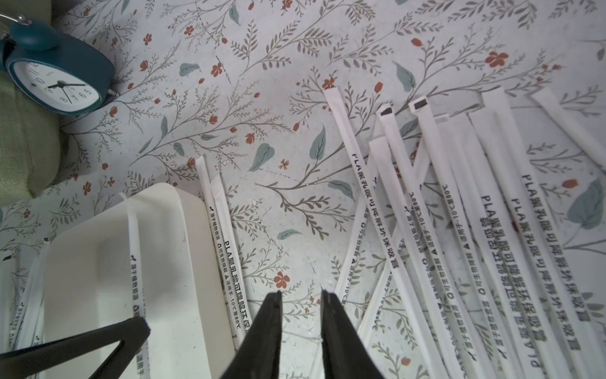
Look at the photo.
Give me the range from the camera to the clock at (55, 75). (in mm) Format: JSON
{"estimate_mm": 259}
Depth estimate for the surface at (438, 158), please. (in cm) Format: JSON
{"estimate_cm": 17}
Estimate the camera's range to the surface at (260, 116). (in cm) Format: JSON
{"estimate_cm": 23}
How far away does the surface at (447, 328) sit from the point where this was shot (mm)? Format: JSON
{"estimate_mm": 152}
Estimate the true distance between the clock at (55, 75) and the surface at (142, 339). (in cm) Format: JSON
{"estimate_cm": 31}
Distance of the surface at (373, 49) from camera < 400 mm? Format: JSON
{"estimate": true}
